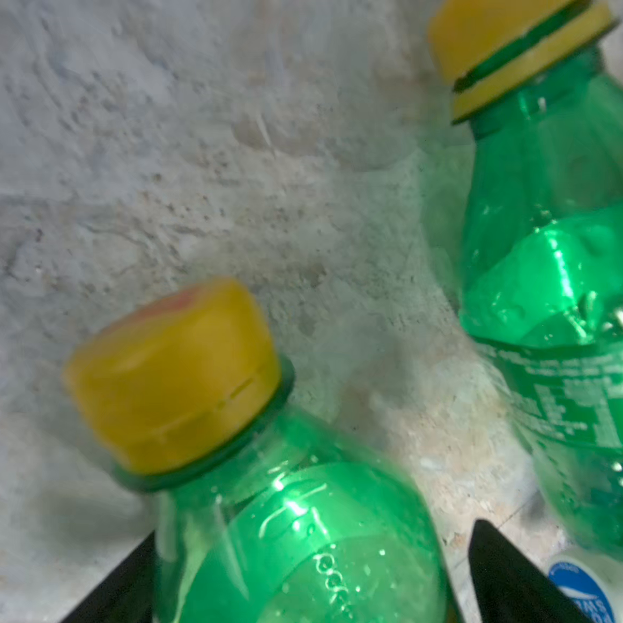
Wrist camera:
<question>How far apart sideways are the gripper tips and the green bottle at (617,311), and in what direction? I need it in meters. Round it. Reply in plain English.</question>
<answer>0.06 m right, more or less.</answer>
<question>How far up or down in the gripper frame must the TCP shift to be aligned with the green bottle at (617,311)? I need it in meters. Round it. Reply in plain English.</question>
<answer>Go 0.06 m up.</answer>
